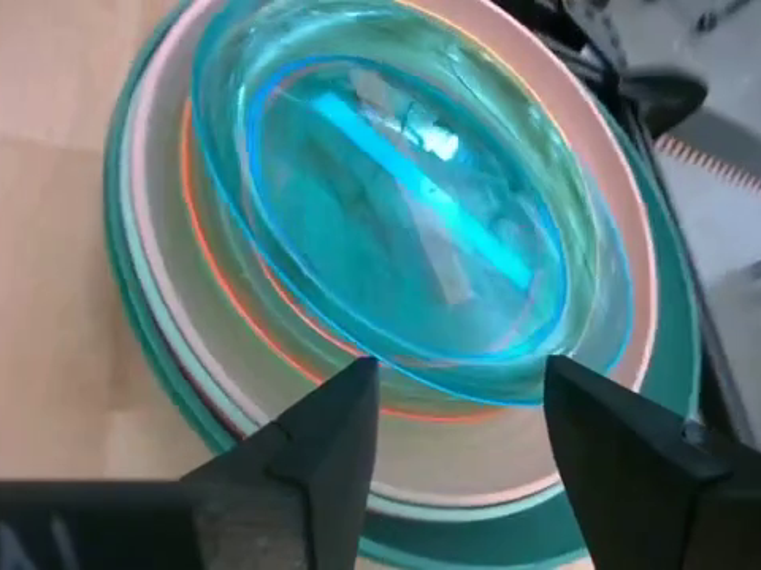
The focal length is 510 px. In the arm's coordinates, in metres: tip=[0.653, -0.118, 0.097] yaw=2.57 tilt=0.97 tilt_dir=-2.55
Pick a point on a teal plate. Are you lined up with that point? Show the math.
Teal plate: pixel (528, 539)
Spot straight below the gripper: (314, 447)
Gap right in the picture ≈ 0.058 m
Gap up in the picture ≈ -0.028 m
Picture right, in the arm's axes = (cos(yaw), sin(yaw)) = (cos(2.57), sin(2.57)) = (-0.841, 0.541)
Picture up, in the arm's axes = (-sin(yaw), cos(yaw)) = (-0.541, -0.841)
Move = gap right × picture right + gap up × picture up = 0.058 × (-0.841, 0.541) + (-0.028) × (-0.541, -0.841) = (-0.034, 0.055) m
New position = tip + move = (0.653, -0.118) + (-0.034, 0.055) = (0.619, -0.063) m
Length of the move = √((-0.034)² + 0.055²) = 0.065 m
Lined up (within 0.02 m)? 0.065 ≥ 0.02, so no
